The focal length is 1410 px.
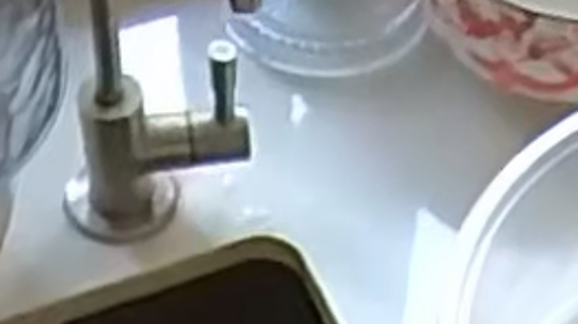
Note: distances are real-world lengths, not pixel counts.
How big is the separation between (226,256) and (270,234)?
1.9 centimetres

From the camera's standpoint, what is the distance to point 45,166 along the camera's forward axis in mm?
546

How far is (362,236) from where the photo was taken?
1.810ft

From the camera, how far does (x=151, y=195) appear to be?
1.768ft

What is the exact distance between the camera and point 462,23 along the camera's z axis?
535mm

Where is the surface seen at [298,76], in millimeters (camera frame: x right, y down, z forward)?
(4, -36, 595)

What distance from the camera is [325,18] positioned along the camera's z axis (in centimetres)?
59.5

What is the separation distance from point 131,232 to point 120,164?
34 millimetres

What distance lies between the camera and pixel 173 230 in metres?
0.536

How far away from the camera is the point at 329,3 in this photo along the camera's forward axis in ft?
1.951

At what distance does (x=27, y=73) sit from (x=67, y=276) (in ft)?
0.266

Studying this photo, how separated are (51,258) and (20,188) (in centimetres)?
3.3

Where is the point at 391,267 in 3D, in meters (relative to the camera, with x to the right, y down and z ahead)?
(0.039, 0.041, 0.541)

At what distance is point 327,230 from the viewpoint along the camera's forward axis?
1.821 feet

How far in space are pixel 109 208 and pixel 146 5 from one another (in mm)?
123

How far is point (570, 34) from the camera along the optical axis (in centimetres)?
51.7

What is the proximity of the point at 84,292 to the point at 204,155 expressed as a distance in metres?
0.068

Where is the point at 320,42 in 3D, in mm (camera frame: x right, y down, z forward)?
(13, -50, 594)
